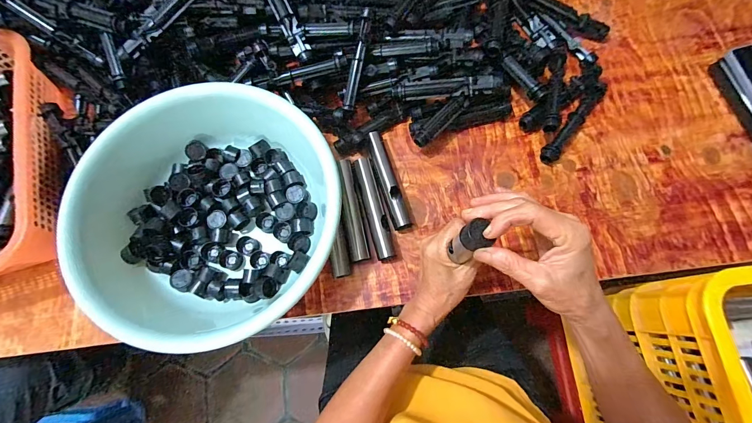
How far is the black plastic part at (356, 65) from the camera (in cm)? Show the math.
Edges: (368, 7), (347, 110)
Actual size ≈ 14.3 cm
Size in pixels = √((368 − 347)² + (110 − 7)²) = 105 px
Focal length ≈ 340 px
Distance from the camera = focal length × actual size / size in pixels = 340 × 14.3 / 105 = 46.3 cm
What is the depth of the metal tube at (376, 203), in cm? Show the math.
Edges: (362, 157), (387, 261)
Actual size ≈ 14.3 cm
Size in pixels = √((387 − 362)² + (261 − 157)²) = 107 px
Distance from the camera = focal length × actual size / size in pixels = 340 × 14.3 / 107 = 45.4 cm
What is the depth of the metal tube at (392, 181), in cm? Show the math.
Edges: (371, 132), (405, 230)
Actual size ≈ 14.2 cm
Size in pixels = √((405 − 371)² + (230 − 132)²) = 104 px
Distance from the camera = focal length × actual size / size in pixels = 340 × 14.2 / 104 = 46.4 cm
